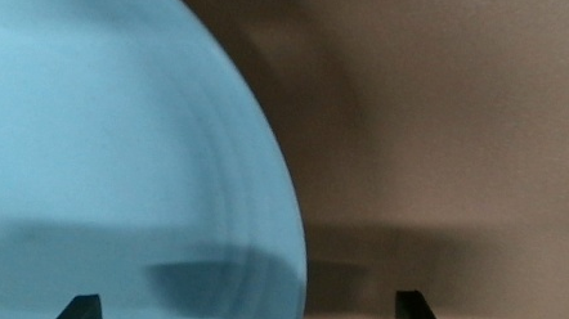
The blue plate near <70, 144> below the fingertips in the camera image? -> no
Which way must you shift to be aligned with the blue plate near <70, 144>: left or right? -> left
